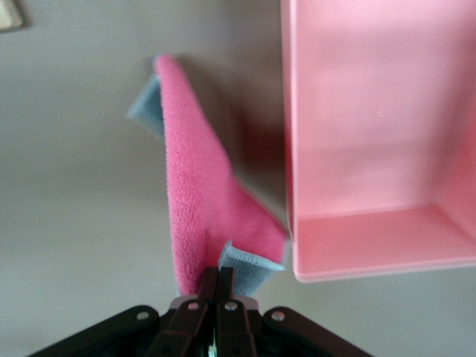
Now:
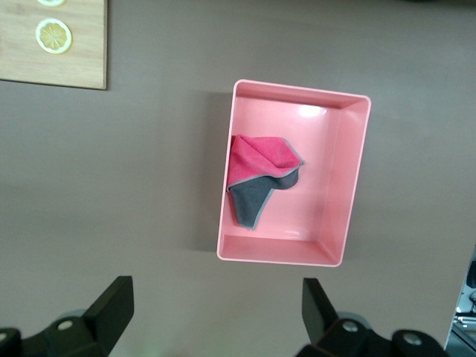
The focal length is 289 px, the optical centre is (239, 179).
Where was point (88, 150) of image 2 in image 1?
[51, 141]
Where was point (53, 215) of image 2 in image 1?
[48, 235]
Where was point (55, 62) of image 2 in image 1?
out of view
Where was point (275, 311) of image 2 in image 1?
[369, 287]
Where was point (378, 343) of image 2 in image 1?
on the gripper
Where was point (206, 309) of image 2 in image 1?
[279, 297]
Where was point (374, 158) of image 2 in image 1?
out of view
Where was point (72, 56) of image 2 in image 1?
out of view
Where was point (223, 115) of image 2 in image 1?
[261, 24]
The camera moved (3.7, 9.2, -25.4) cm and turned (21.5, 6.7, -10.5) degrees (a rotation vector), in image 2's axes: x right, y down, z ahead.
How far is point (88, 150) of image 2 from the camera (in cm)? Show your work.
In image 1: (51, 141)
Lens distortion: small
With the camera's turn undone = (51, 141) rotated by (-21.5, -6.7, 10.5) degrees = (0, 211)
Shift in x = 0 - 88 = -88 px
Pixels from centre = 0 - 239 = -239 px
Depth = (focal length · move right - pixels from centre · move ahead) / shift = (289 · 3.7 - (-239) · (-25.4)) / (-88) = (1069.3 - 6070.6) / (-88) = -5001.3 / (-88) = 56.8 cm
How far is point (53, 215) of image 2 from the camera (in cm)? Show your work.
In image 1: (48, 235)
Lens distortion: small
With the camera's turn undone = (48, 235) rotated by (-21.5, -6.7, 10.5) degrees = (-59, 323)
Shift in x = -59 - 53 = -112 px
Pixels from centre = -59 - 239 = -298 px
Depth = (focal length · move right - pixels from centre · move ahead) / shift = (289 · 3.7 - (-298) · (-25.4)) / (-112) = (1069.3 - 7569.2) / (-112) = -6499.9 / (-112) = 58.0 cm
